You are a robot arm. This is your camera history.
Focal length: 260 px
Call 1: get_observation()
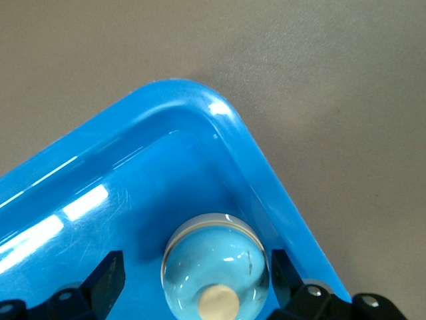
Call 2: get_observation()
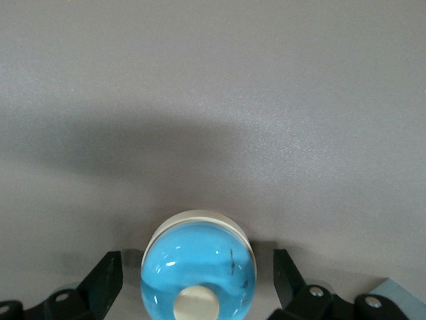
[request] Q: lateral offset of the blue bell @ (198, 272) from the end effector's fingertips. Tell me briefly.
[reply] Roughly 0.003 m to the right.
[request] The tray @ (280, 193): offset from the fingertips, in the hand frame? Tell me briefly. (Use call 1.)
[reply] 0.044 m to the right, 0.047 m up and 0.029 m back in the hand's frame.
